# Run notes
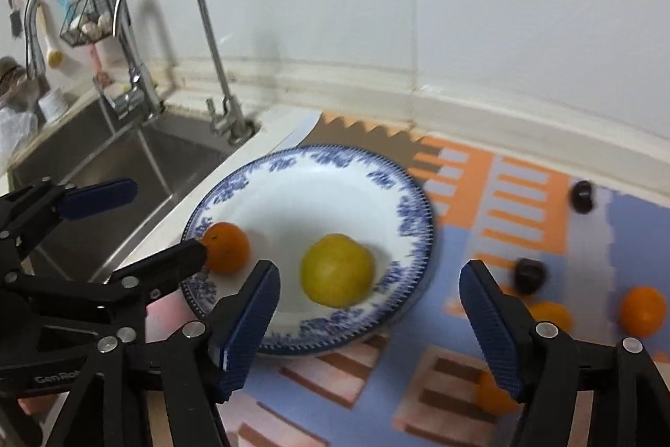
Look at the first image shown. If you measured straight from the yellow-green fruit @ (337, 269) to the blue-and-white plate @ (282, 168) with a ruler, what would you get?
around 16.1 centimeters
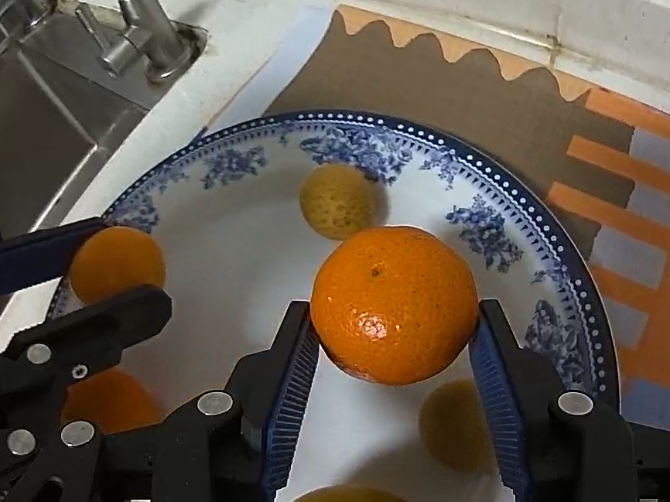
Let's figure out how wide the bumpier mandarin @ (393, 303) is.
around 3.8 centimeters
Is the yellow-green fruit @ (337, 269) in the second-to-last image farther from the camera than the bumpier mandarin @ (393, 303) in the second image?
yes
